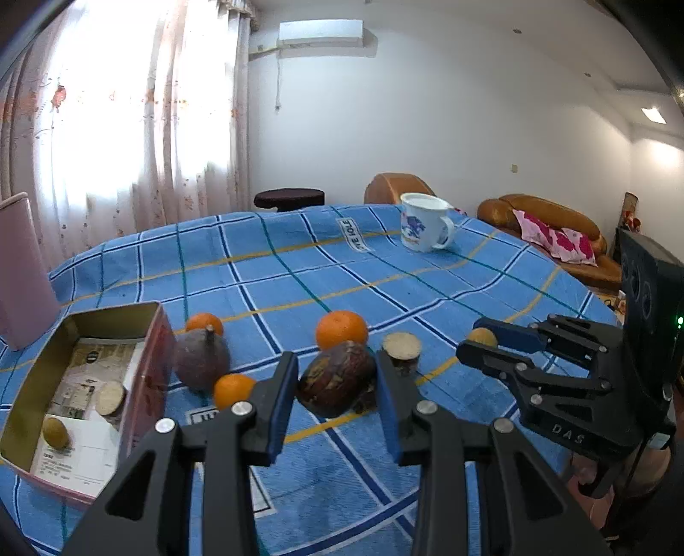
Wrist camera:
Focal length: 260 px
**Question:** How far back from the lens is the spot at pixel (x=319, y=299)?
A) 0.3m B) 0.2m
**Answer:** A

**Question:** Nearer to camera: the spot at pixel (x=478, y=181), or the spot at pixel (x=208, y=385)?
A) the spot at pixel (x=208, y=385) B) the spot at pixel (x=478, y=181)
**Answer:** A

**Question:** Identify the one closer to the camera: the spot at pixel (x=404, y=181) or the spot at pixel (x=296, y=199).
A) the spot at pixel (x=296, y=199) B) the spot at pixel (x=404, y=181)
**Answer:** B

**Question:** Checking: how far is the spot at pixel (x=467, y=154) from my camera right now?
A) 4.6m B) 1.0m C) 0.5m D) 2.2m
**Answer:** D

**Question:** i need the depth for the spot at pixel (x=434, y=287)
Roughly is fine.
**Answer:** 0.4m

**Question:** Estimate, in the real 3D scene, the distance from the spot at pixel (x=319, y=299) to the spot at pixel (x=404, y=181).
A) 1.4m B) 2.0m
**Answer:** A

**Question:** Roughly how far is the spot at pixel (x=467, y=154) from the spot at pixel (x=296, y=199) in the actual scene?
A) 1.1m B) 1.8m
**Answer:** B

